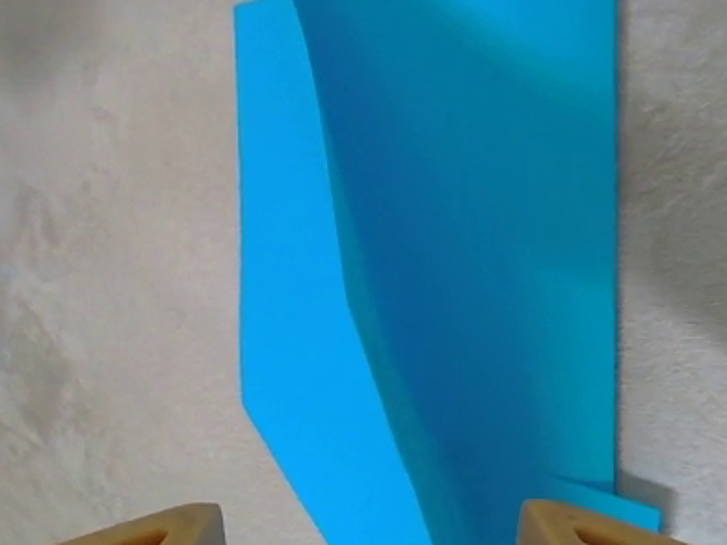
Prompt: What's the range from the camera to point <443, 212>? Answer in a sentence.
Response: From where the picture was taken, point <443, 212> is about 14.5 cm away.

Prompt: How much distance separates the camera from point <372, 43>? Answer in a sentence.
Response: The range from the camera to point <372, 43> is 15.2 cm.

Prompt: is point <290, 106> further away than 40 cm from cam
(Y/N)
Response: N.

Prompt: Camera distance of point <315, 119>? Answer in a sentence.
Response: The range from the camera to point <315, 119> is 16.6 cm.

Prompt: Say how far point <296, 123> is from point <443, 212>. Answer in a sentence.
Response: The straight-line distance between point <296, 123> and point <443, 212> is 4.6 cm.

